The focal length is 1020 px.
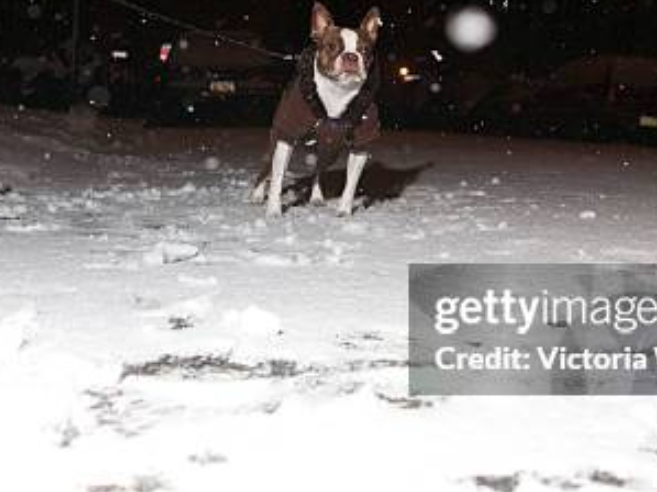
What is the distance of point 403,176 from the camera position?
29.9ft

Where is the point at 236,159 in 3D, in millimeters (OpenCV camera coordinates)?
(-967, -909, 10644)

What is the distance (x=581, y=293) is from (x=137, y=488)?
2.34 metres

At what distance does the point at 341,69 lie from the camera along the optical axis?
610 centimetres

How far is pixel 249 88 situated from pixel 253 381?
1721 centimetres

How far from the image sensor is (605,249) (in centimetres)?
491

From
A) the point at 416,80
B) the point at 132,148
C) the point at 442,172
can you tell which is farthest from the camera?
the point at 416,80

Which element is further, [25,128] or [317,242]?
[25,128]

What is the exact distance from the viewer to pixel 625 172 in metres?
10.3

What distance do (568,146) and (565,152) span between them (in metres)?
1.80

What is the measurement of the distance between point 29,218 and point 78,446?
11.7 ft

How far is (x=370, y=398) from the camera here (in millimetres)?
2496

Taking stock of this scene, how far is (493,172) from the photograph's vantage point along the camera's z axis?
9756 millimetres

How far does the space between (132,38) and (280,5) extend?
18.7m

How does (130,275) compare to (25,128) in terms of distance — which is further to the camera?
(25,128)

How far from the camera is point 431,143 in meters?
14.5

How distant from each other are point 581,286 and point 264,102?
54.0 ft

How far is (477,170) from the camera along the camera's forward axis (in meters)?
10.00

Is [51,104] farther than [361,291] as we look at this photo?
Yes

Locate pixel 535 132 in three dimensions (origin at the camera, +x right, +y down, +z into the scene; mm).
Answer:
(3907, -2149, 19448)

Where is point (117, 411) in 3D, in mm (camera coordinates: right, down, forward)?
(-477, 374, 2322)

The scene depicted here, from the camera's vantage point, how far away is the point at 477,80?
26359 mm

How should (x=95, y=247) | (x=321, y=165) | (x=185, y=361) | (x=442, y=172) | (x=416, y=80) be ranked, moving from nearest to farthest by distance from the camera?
(x=185, y=361) < (x=95, y=247) < (x=321, y=165) < (x=442, y=172) < (x=416, y=80)
